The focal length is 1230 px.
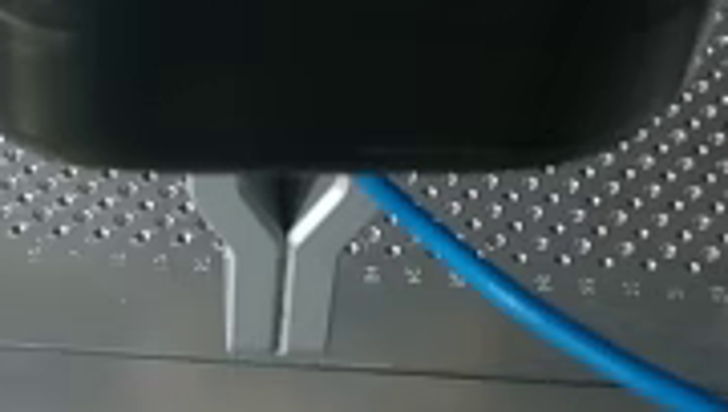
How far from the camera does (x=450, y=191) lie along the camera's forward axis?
0.625 m

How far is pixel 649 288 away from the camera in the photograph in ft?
1.960

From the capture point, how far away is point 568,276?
1.956 ft

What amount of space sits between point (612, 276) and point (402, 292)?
101 millimetres

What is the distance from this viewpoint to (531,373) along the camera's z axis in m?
0.554

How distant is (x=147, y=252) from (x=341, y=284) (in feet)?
0.304

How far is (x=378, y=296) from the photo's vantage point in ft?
1.878

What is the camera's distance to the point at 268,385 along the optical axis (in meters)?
0.530

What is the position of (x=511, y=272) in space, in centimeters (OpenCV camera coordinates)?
(6.9, 3.2, 59.4)

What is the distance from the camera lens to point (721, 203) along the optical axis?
641 mm

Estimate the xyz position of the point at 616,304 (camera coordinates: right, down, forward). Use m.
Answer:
(0.115, 0.046, 0.588)

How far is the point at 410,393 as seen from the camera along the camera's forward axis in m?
0.538

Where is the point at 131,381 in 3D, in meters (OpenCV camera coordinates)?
(-0.100, 0.076, 0.522)

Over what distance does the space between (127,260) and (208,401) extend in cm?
8.8

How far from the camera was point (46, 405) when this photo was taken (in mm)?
507
